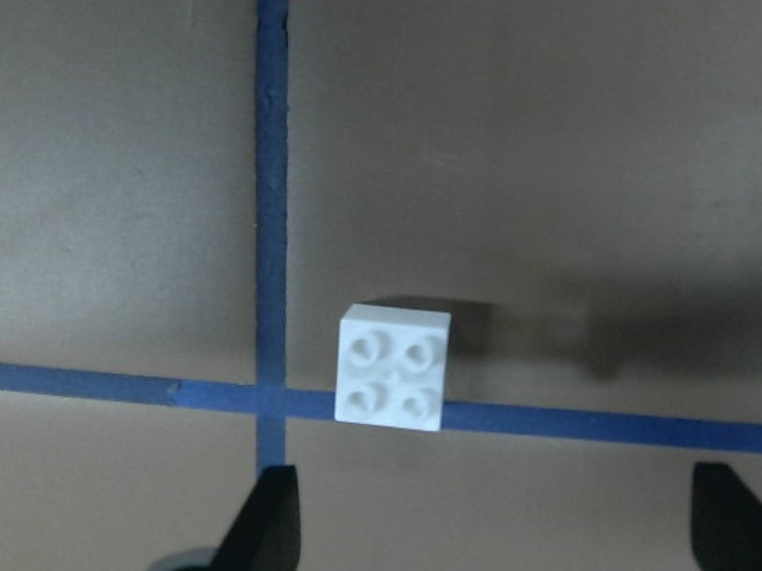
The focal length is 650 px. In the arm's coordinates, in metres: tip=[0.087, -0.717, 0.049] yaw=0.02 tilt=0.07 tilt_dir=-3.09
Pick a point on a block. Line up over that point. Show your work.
Block: at (393, 347)
Where the gripper would land: (498, 402)
Error right in the picture ≈ -0.030 m
Error up in the picture ≈ 0.024 m
Picture right, in the arm's axes = (cos(yaw), sin(yaw)) = (cos(0.02), sin(0.02)) = (1.000, 0.020)
Picture up, in the arm's axes = (-sin(yaw), cos(yaw)) = (-0.020, 1.000)
Move = error right * picture right + error up * picture up = -0.030 * (1.000, 0.020) + 0.024 * (-0.020, 1.000) = (-0.030, 0.023) m
Goal = tip + move = (0.087, -0.717) + (-0.030, 0.023) = (0.057, -0.694) m
Length of the move = sqrt((-0.030)^2 + 0.023^2) = 0.038 m
Lined up to begin with (within 0.02 m)? 0.038 >= 0.02, so no
